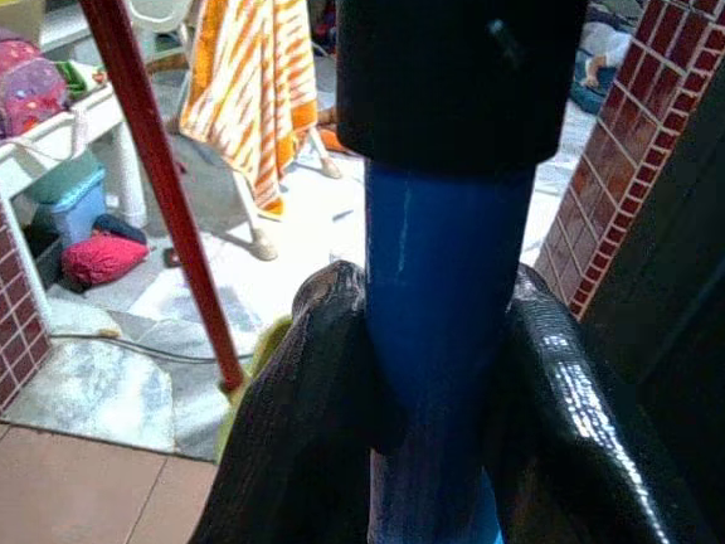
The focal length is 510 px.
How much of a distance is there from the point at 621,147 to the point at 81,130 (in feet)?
3.29

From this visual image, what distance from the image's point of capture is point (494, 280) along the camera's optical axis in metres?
0.06

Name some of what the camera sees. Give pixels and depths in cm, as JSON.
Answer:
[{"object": "blue broom handle", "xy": [438, 276], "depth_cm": 6.0}]

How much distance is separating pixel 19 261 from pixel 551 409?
1.06m

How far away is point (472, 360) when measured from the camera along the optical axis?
2.61 inches

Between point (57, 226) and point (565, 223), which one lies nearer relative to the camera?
point (565, 223)

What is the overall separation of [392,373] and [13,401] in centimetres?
111.2

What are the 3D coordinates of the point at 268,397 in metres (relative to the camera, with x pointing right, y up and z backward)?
(-0.011, -0.015, -0.062)

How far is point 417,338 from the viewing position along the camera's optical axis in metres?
0.06

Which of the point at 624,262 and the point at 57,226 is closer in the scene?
the point at 624,262

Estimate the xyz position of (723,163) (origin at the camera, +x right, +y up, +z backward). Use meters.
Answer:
(0.355, 0.107, -0.487)

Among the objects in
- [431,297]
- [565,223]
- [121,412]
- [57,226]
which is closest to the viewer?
[431,297]

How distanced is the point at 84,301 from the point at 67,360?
168mm

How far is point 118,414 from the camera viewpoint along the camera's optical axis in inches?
37.67

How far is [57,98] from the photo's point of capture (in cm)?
98.9

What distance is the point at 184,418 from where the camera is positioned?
0.97 m

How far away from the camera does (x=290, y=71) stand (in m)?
1.32

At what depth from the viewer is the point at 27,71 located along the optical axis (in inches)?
36.16
